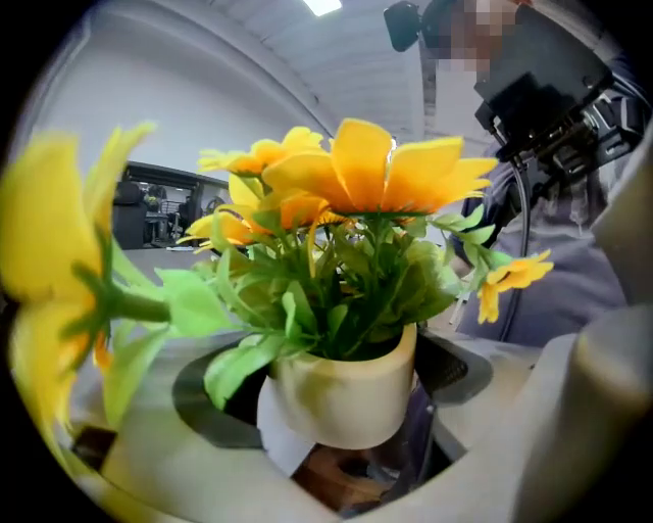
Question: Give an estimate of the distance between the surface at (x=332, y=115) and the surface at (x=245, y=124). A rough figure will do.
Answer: Around 1.4 m.

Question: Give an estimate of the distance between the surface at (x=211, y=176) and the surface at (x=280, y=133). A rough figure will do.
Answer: Around 1.3 m.

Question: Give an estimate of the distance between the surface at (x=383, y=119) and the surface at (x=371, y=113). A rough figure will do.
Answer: Around 0.2 m.

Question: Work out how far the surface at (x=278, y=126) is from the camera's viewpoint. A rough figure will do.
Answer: I'd estimate 1.9 m.

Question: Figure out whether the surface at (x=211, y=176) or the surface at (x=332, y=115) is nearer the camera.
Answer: The surface at (x=211, y=176).

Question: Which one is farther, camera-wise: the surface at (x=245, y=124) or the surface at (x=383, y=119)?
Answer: That's the surface at (x=383, y=119).

